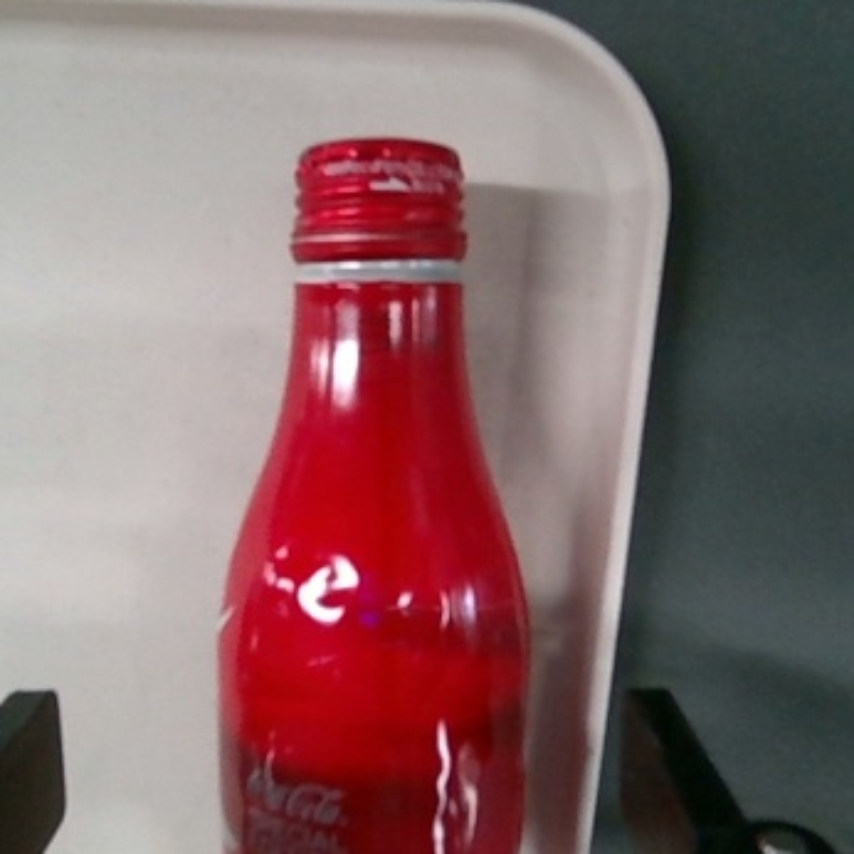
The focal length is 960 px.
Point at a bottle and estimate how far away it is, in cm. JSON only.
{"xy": [371, 675], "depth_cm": 14.6}
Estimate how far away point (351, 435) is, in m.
0.151
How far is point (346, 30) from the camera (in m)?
0.191
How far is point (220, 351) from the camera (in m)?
0.202
